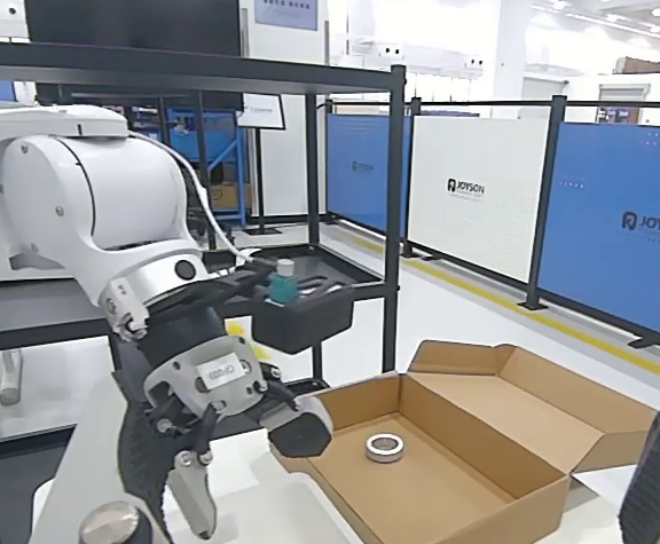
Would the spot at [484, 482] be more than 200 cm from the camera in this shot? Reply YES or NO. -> NO
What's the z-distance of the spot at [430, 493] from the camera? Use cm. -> 59.8 cm
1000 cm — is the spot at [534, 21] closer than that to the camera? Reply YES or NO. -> YES
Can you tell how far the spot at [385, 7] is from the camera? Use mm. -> 5997 mm
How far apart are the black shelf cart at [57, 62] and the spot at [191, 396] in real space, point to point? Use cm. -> 53.3 cm
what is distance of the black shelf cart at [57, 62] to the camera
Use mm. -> 720 mm
